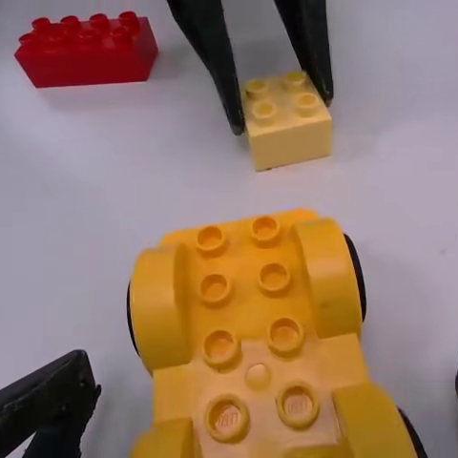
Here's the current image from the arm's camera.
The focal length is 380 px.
What's the gripper-frame vertical offset between the gripper's line and the block near column 101, row 50, in metres?
In the eye-in-hand camera, the up/down gap between the gripper's aim and the block near column 101, row 50 is 0.074 m up.

How far should the end effector advance along its axis to be level with the block near column 101, row 50, in metres?
Looking down the gripper's axis, the fingertips are behind the block near column 101, row 50 by 0.135 m.

Left of the end effector or right of it, where's the block near column 101, row 50?
Horizontally, the block near column 101, row 50 is offset from the gripper to the left.

